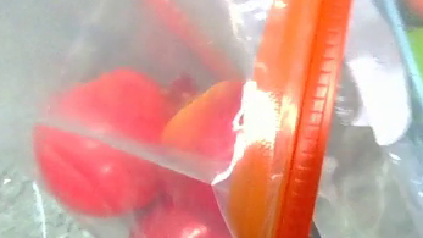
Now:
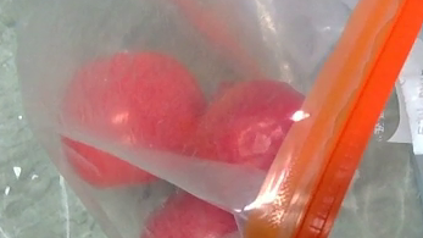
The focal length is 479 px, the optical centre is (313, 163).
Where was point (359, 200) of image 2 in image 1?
[338, 189]
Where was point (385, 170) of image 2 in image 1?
[363, 158]
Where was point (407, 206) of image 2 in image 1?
[386, 194]
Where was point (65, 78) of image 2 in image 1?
[31, 80]
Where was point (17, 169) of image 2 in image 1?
out of view
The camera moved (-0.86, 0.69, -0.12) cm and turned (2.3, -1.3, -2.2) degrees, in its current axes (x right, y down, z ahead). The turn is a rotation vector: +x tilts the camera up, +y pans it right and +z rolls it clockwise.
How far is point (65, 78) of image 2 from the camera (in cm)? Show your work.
Match in image 1: (31, 80)
Lens distortion: small
Without the rotation = (31, 80) rotated by (-2.3, 1.3, 2.2) degrees = (50, 90)
Parallax in x = 50 - 65 = -15 px
Pixels from centre = 50 - 313 = -263 px
Depth = (focal length * move right - pixels from centre * move ahead) / parallax = (479 * (-0.86) - (-263) * (-0.12)) / (-15) = (-411.94 - 31.56) / (-15) = -443.5 / (-15) = 29.6 cm
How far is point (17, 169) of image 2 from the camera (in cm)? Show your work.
Match in image 1: out of view, so can't triangulate
Depth by eye ~ 29.0 cm
